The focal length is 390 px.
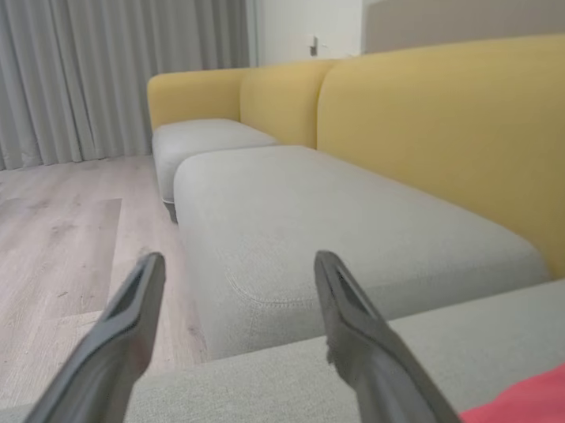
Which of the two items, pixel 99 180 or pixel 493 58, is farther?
pixel 99 180

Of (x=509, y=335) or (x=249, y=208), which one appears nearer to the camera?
(x=509, y=335)

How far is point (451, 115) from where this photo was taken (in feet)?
3.07

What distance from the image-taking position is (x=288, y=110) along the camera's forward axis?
5.993ft

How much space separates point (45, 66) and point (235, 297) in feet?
10.62

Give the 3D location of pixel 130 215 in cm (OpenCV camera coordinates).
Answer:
(-75.9, 1.9, 186.0)

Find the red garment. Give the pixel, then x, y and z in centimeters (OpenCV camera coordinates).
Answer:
(561, 414), at (18.8, 13.7, 26.7)

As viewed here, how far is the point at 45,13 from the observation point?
282.3 cm

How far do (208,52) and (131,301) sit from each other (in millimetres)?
3594

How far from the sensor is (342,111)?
141.2cm

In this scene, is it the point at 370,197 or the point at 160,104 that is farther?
the point at 160,104

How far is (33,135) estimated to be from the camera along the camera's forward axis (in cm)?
301.9

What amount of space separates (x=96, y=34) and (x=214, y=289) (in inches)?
123.64

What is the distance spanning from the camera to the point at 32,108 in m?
2.96

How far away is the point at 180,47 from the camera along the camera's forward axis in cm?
324.7

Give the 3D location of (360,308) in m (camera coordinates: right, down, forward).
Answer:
(0.017, 0.022, 0.087)

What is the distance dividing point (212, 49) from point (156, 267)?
11.782 feet

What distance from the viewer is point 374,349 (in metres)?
0.07
